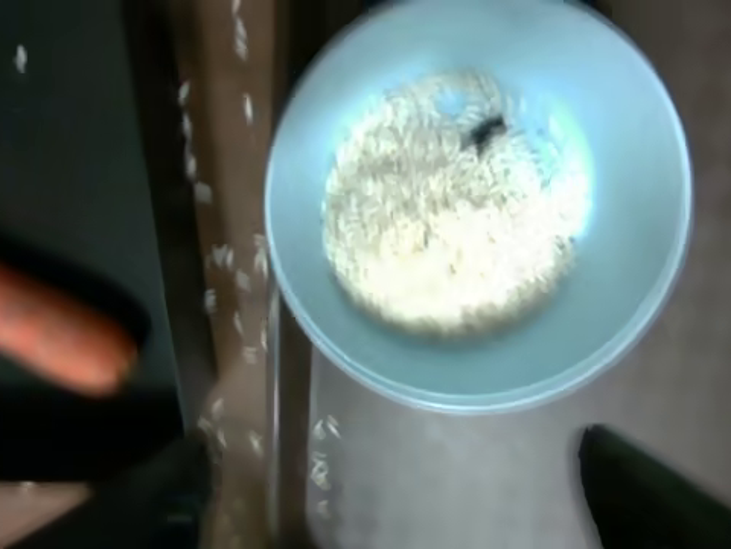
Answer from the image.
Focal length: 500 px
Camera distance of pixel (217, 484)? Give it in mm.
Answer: It's about 231 mm away.
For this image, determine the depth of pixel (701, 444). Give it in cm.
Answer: It's about 20.0 cm away.
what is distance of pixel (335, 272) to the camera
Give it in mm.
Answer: Approximately 174 mm.
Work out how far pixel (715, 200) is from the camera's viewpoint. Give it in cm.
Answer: 17.3 cm, roughly.
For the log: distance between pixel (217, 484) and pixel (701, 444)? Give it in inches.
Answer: It comes to 8.4 in.
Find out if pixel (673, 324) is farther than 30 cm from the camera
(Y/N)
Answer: N.
